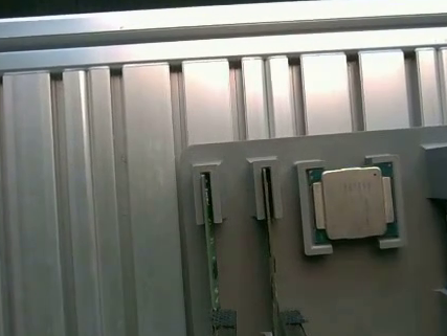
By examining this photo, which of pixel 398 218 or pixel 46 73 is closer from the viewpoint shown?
pixel 398 218

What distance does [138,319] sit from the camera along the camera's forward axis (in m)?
0.268

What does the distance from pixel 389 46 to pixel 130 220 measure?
210 millimetres

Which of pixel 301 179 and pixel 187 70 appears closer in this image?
pixel 301 179

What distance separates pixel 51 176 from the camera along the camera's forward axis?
0.273 metres

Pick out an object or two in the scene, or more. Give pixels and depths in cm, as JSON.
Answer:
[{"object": "holder", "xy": [363, 322], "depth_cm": 26.2}, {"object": "table", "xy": [30, 228], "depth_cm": 27.2}, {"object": "ram", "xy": [212, 260], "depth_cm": 24.4}]

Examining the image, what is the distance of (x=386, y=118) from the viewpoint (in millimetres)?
274

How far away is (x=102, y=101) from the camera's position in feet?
0.904

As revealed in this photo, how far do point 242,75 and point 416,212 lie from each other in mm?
146

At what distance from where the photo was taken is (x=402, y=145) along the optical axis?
26.8 cm

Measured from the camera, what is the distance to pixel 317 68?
0.908ft

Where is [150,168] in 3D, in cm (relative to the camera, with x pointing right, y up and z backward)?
(-4.8, -0.1, -27.3)

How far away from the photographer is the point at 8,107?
0.275 meters

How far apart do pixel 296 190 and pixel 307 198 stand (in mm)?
12

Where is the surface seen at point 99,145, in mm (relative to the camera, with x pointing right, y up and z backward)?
(-82, 15, -274)

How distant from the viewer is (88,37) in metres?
0.278

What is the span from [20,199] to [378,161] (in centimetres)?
23.2
